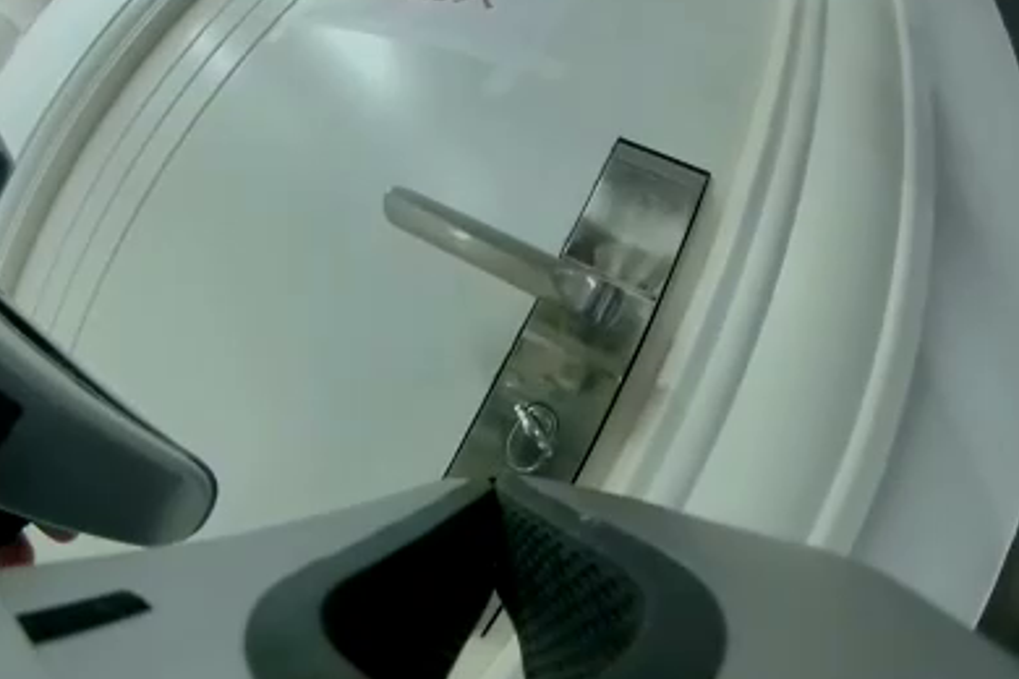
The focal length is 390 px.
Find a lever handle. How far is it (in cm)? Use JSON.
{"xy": [474, 244], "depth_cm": 20.1}
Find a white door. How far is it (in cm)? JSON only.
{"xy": [262, 306], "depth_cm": 28.0}
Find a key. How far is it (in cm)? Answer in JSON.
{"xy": [529, 434], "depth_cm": 21.6}
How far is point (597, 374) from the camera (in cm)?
22.1
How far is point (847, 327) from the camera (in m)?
0.16
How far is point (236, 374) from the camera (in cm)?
26.7
